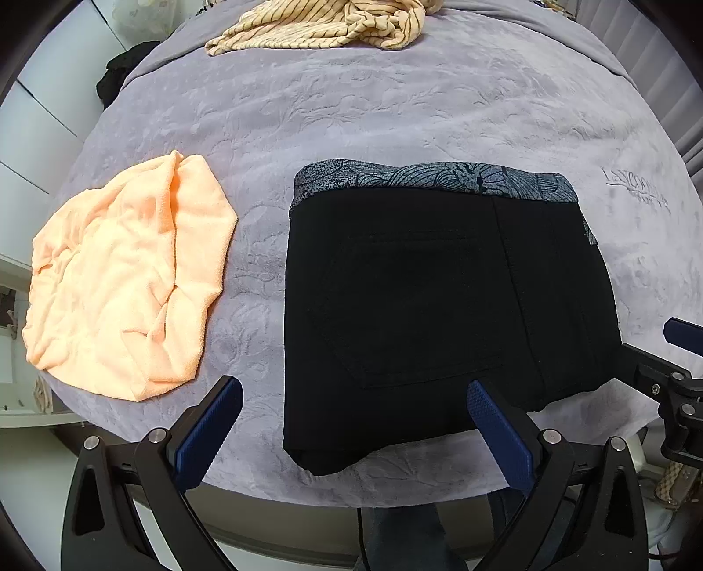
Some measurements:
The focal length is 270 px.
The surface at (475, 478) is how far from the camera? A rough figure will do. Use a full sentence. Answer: The camera's distance to the surface at (475, 478) comes out to 20 centimeters.
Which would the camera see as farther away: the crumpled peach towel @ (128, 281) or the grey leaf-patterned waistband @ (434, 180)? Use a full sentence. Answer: Seen from the camera, of the crumpled peach towel @ (128, 281) and the grey leaf-patterned waistband @ (434, 180) the further one is the crumpled peach towel.
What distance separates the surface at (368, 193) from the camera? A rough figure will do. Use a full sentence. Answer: In this image, the depth of the surface at (368, 193) is roughly 19 centimeters.
